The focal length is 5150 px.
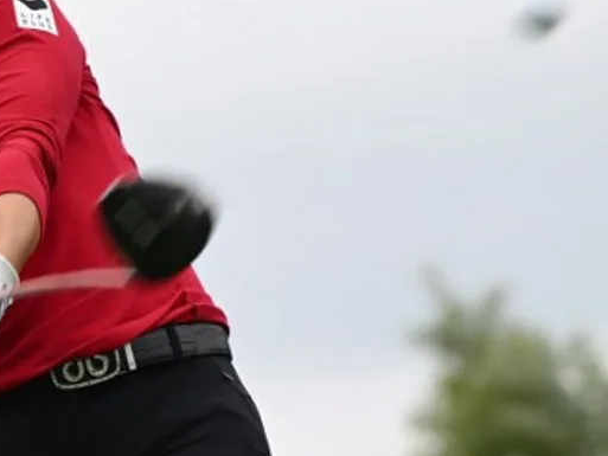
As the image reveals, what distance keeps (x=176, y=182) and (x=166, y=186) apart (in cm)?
4

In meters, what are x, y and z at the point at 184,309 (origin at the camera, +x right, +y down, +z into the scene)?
(-0.19, 0.13, 8.22)

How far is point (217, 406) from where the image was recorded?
8.01m

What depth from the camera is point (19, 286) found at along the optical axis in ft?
24.7

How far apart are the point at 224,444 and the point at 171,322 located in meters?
0.29

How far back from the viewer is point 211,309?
8350mm

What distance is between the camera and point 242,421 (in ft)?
26.4

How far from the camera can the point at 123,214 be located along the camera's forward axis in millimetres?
7500

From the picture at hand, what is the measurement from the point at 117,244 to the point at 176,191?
0.17m

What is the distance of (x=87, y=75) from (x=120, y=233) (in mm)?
1164

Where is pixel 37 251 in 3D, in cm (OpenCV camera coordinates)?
(-42, 4, 816)

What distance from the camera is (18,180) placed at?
7777 millimetres

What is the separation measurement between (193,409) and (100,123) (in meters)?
0.78

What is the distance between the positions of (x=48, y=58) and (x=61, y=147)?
0.64 feet

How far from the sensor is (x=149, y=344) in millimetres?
8058

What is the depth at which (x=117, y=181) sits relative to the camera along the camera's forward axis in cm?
775

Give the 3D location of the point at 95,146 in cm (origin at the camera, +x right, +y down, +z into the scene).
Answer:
(-34, -13, 847)

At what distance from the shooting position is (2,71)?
8219 millimetres
